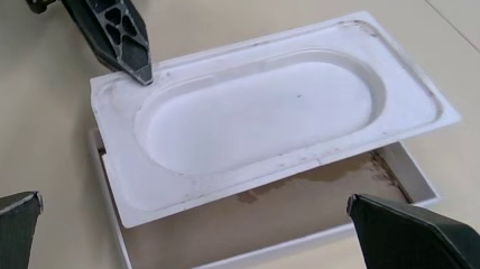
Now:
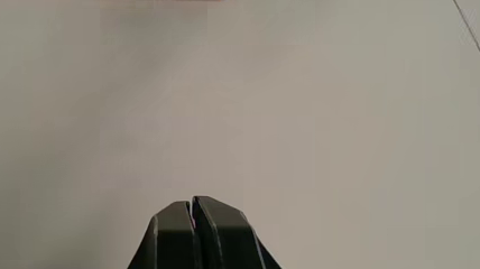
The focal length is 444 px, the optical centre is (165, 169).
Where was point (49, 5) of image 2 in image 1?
out of view
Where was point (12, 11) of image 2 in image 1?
out of view
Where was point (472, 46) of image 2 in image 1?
out of view
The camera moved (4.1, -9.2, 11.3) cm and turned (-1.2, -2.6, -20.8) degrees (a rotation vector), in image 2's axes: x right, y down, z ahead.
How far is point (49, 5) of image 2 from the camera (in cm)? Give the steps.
Match in image 1: out of view, so can't triangulate
Estimated depth ~ 23.5 cm
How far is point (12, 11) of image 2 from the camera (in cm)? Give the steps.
Match in image 1: out of view, so can't triangulate
Estimated depth ~ 22.7 cm
